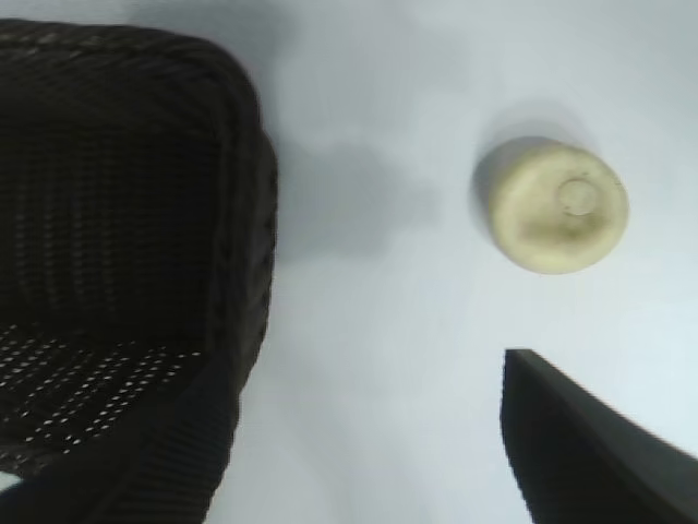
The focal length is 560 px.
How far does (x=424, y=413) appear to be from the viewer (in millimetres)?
307

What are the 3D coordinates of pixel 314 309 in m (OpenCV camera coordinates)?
(-0.022, 0.034, 0.317)

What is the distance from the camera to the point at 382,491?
0.313 meters

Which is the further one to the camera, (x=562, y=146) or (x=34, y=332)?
(x=34, y=332)

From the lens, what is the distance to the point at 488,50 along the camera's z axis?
0.293m

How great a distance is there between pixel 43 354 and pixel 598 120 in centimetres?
33.9

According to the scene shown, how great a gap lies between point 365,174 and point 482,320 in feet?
0.332

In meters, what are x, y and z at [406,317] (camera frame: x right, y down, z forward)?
(0.029, 0.037, 0.306)

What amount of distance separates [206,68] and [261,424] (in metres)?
0.200

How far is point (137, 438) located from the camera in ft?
0.278

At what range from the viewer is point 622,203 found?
24.5cm

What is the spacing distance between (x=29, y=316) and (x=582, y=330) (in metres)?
0.330

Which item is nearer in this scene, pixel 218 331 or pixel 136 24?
pixel 218 331

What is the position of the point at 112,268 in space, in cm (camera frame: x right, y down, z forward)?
(-14.8, 1.1, 34.8)

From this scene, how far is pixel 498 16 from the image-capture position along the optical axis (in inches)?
11.49

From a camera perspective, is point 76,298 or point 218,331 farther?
point 76,298

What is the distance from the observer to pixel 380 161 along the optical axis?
30.6 centimetres

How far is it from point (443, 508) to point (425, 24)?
10.26 inches

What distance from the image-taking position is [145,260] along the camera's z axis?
0.343m

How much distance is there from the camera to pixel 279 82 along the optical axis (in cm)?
31.7

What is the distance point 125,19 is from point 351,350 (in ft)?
0.781
